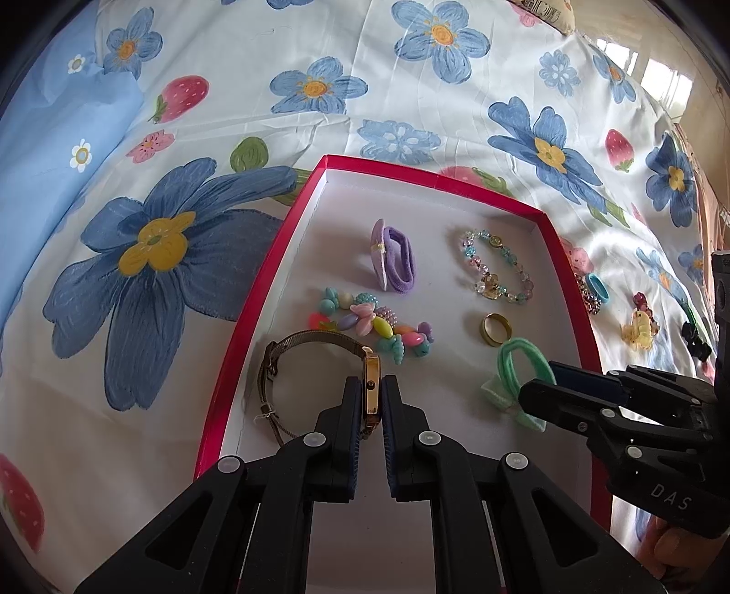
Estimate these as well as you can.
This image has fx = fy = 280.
At what distance from the camera does the wristwatch near (371, 384) appear? Measure in millimeters. A rough figure will do. Number only. 117
Tell me the depth offset from the spot at (325, 417) to the bed sheet near (411, 92). Measure in millimeters. A rough figure will do. Number only. 248
Tell me the distance from the viewpoint to the spot at (471, 257). Measure in millimeters. A rough figure will do. Number only. 201
